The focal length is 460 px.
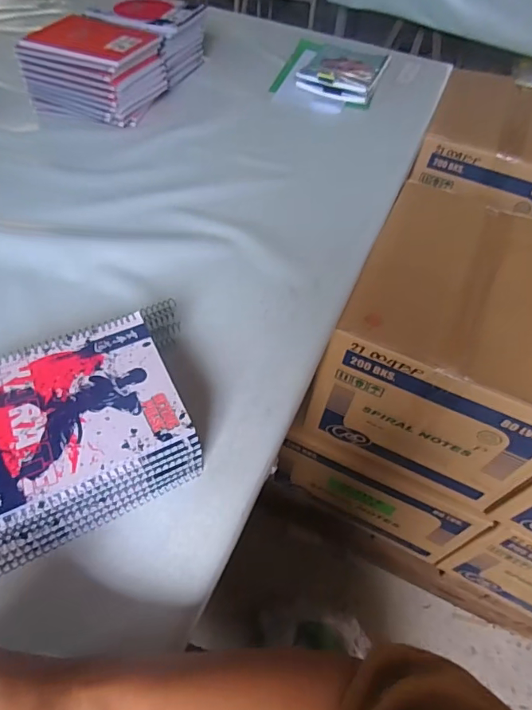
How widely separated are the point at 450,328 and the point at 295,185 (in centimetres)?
31.8

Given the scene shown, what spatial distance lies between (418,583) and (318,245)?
34.60 inches

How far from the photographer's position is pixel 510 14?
1907 mm

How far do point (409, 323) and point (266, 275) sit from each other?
0.208 meters

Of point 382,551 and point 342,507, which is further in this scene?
point 382,551

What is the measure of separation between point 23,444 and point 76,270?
28.0 centimetres

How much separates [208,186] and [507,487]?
649mm

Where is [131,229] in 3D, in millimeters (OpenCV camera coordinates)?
(-189, -177, 628)

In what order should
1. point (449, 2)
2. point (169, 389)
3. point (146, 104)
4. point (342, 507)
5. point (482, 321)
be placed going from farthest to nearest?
point (449, 2) > point (342, 507) > point (146, 104) > point (482, 321) > point (169, 389)

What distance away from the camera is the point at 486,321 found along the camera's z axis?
24.81 inches

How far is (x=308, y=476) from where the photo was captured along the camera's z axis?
95.5 centimetres

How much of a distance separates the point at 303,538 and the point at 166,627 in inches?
33.64

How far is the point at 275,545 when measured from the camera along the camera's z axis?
114.8 cm

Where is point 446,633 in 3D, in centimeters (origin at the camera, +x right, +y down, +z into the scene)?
(41.8, 64.6, 109.2)

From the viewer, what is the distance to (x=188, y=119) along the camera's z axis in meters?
0.845

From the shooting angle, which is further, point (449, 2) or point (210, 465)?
point (449, 2)

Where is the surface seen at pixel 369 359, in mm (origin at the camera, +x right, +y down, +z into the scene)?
(142, 6, 629)

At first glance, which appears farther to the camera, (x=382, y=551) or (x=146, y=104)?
(x=382, y=551)

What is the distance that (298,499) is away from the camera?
47.74 inches

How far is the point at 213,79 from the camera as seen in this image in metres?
0.939

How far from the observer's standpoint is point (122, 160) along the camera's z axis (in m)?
0.728

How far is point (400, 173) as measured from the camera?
0.739 m

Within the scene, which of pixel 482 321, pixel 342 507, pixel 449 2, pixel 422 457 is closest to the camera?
pixel 482 321
